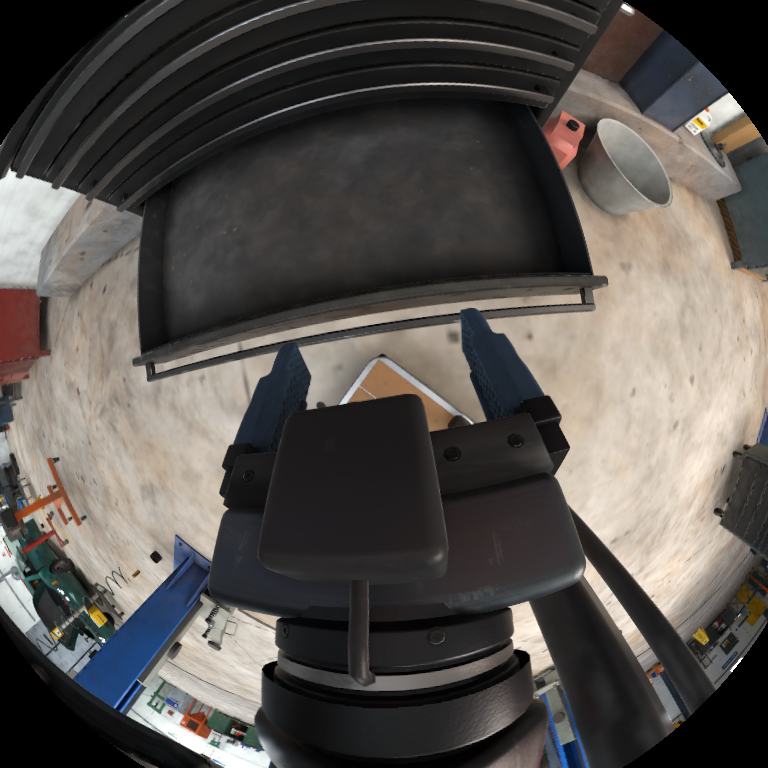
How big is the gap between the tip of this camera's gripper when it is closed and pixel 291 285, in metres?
0.20

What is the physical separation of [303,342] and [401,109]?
36.9cm

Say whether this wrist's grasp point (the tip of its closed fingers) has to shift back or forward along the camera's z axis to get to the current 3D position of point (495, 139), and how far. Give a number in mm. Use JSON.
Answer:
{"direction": "forward", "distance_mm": 90}

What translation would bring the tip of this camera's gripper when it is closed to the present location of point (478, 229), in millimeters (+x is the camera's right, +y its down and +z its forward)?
(114, -159, 116)

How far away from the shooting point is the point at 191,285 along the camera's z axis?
0.31 m

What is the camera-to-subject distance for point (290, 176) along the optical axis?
0.28 meters

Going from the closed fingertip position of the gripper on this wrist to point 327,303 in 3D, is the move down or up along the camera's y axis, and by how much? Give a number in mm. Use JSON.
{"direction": "up", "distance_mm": 50}

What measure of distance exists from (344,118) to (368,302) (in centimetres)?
31.4

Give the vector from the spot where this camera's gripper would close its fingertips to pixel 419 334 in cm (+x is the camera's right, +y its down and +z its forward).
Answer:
(11.2, -13.1, 67.5)

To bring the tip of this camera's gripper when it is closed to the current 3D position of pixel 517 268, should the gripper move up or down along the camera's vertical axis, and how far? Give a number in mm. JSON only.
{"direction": "up", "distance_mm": 113}

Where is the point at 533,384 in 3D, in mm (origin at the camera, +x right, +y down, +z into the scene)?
(56, 0, 91)

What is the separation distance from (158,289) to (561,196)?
1.866 feet

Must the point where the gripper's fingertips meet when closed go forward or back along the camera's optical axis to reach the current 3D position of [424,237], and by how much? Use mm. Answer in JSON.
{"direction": "forward", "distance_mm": 123}

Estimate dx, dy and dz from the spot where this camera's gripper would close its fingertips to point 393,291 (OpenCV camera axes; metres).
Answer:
(0.010, -0.058, 0.073)

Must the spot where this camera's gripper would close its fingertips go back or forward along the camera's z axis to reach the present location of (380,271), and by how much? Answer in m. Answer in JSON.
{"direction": "forward", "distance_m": 0.132}

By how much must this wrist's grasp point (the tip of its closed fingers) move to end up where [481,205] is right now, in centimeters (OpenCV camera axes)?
(12.1, -19.4, 11.1)

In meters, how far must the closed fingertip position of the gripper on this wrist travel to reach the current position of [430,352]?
0.70

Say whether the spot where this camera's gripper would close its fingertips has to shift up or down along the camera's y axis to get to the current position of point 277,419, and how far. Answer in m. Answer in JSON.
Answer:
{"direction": "down", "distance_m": 0.038}

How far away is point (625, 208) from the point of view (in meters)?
0.58

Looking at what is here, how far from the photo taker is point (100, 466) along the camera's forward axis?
3.573ft
